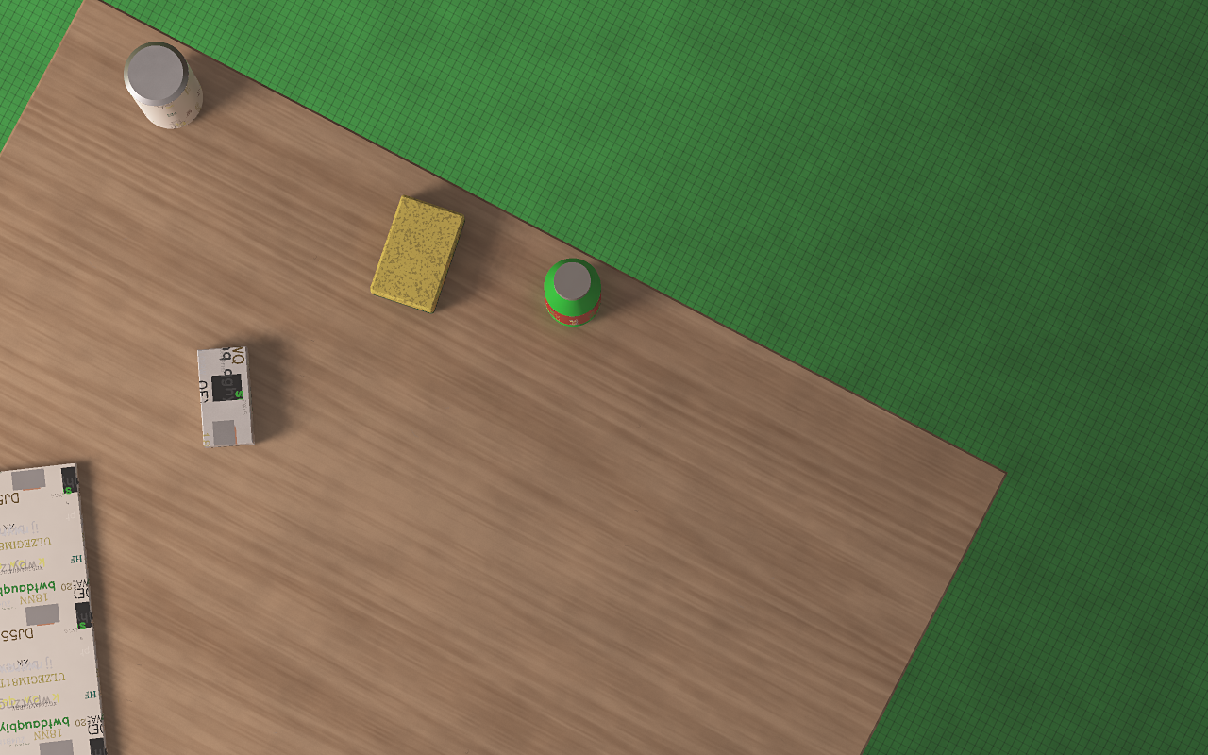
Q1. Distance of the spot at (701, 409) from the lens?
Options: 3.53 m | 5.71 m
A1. 3.53 m

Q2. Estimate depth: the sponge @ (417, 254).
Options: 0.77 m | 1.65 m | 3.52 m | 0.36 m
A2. 3.52 m

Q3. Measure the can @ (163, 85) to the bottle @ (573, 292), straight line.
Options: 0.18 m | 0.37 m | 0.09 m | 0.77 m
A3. 0.37 m

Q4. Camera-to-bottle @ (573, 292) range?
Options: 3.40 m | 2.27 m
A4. 3.40 m

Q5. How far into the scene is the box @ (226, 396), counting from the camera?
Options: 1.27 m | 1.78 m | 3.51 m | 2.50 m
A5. 3.51 m

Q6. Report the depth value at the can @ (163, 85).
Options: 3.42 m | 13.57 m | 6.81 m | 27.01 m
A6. 3.42 m

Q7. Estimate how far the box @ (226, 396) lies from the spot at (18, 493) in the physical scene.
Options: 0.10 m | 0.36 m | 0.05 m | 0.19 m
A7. 0.19 m

